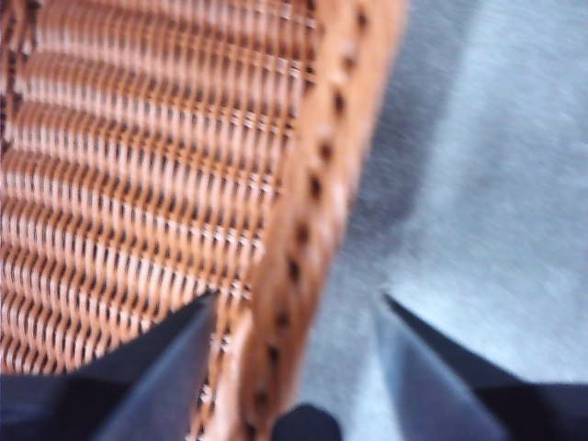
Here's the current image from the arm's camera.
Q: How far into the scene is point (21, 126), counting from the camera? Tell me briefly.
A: About 0.183 m from the camera.
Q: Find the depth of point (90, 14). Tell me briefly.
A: It's roughly 0.172 m from the lens.
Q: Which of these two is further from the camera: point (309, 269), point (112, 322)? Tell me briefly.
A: My answer is point (112, 322).
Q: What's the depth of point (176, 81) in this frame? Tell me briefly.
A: Roughly 0.164 m from the viewpoint.
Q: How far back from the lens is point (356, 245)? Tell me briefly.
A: About 0.160 m.
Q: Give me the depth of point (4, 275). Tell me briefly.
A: 0.188 m, roughly.
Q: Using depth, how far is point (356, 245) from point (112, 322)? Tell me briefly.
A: Estimated: 0.107 m.
